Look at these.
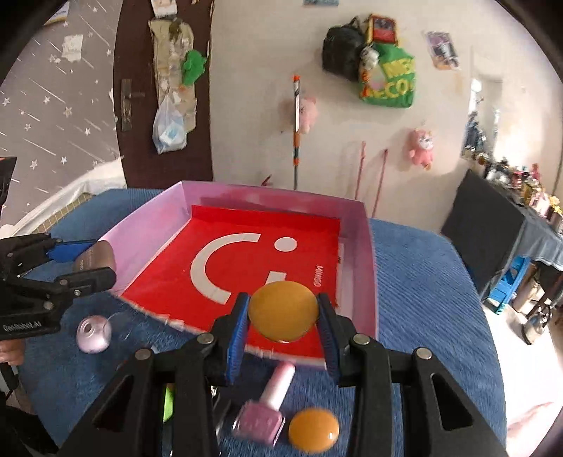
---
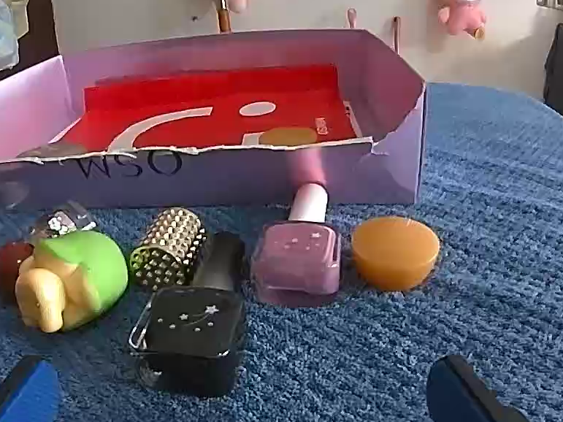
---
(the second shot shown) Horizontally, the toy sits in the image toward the left.
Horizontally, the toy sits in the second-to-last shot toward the right.
